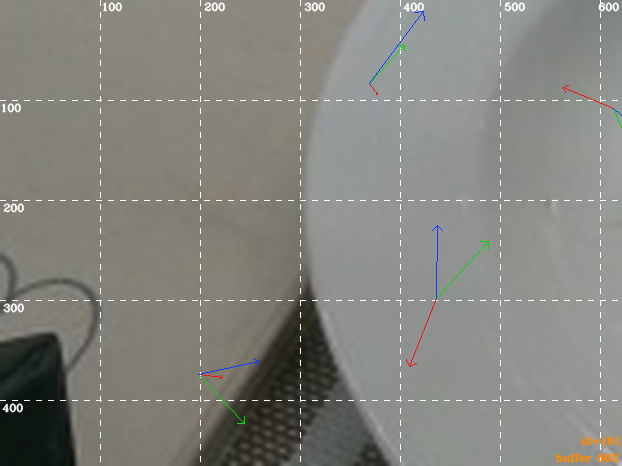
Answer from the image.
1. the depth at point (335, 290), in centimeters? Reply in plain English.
Looks like 15.3 centimeters.
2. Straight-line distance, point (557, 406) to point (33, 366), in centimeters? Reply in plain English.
roughly 8.2 centimeters
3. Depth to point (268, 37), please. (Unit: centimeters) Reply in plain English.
Close to 24.3 centimeters.
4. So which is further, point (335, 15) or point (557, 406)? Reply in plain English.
Point (335, 15) is further.
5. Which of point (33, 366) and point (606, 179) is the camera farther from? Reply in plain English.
It would be point (606, 179).
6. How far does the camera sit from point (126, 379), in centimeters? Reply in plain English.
I'd say 18.9 centimeters.
